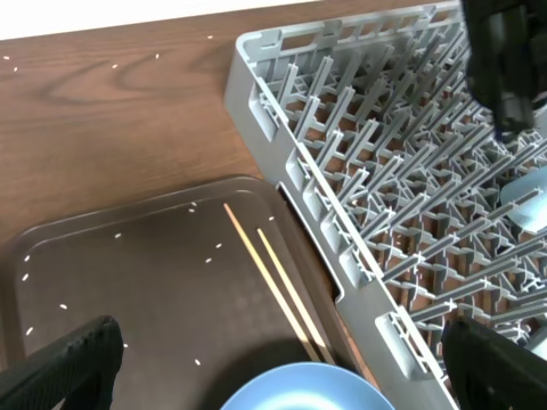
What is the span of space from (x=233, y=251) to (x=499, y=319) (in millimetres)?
326

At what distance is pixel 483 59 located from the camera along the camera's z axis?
0.841 ft

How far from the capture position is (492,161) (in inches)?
21.98

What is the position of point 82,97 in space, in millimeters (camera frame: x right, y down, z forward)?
(-241, -136, 472)

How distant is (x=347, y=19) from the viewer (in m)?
0.50

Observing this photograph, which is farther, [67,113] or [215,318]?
[67,113]

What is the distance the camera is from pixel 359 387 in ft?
1.10

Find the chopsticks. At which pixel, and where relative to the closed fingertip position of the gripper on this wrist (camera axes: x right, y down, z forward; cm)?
[270,281], offset (-0.5, 5.1, 31.4)

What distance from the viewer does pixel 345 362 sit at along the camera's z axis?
0.38m

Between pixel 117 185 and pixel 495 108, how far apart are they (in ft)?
1.25

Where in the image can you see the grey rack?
(375, 171)

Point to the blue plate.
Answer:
(294, 395)

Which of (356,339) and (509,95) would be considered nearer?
(509,95)

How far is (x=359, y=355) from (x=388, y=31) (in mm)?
469

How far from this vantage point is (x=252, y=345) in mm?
375

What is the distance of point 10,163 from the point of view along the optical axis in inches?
16.32

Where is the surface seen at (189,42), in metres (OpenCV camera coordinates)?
(-0.124, -0.242, 0.554)

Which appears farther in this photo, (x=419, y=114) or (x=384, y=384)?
(x=419, y=114)

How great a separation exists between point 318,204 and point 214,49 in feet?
1.04

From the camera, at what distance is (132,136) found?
0.46m
